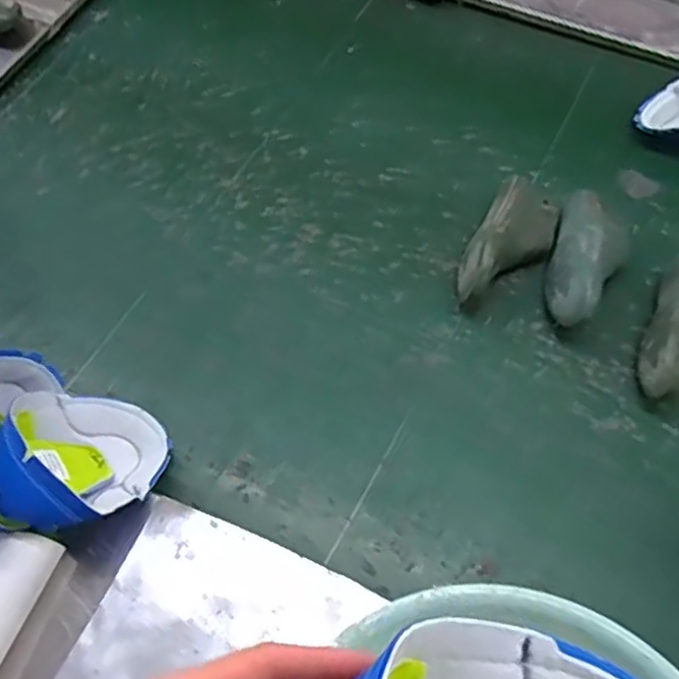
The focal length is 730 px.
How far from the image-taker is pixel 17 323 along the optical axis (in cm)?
72.4

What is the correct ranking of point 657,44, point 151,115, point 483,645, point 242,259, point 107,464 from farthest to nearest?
1. point 657,44
2. point 151,115
3. point 242,259
4. point 107,464
5. point 483,645

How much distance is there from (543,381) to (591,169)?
292 mm

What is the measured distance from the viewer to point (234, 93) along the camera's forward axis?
0.943 m

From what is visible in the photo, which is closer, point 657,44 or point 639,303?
point 639,303

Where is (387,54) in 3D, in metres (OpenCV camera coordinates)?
(0.059, -0.367, 0.999)

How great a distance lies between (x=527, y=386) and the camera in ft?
2.437

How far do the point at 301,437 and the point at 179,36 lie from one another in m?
0.608

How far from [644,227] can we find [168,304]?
0.533 metres

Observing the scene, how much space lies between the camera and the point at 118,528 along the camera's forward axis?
2.000 ft

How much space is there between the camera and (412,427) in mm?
713

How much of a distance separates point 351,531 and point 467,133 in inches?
20.20

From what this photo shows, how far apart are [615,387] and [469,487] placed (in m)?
0.190

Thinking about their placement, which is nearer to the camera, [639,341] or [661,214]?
[639,341]

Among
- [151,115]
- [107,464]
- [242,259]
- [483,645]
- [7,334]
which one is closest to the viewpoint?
[483,645]

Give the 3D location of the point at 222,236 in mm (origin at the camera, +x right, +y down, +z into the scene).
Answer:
(-132, -113, 815)

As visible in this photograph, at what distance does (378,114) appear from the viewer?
0.935m

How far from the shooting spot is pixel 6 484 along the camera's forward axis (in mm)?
543

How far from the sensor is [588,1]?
1032 millimetres

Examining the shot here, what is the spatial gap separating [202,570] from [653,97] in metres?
0.773

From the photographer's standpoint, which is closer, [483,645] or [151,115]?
[483,645]

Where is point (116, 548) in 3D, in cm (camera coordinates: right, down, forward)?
(-19.2, 18.0, 60.0)

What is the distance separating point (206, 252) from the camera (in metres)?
0.798
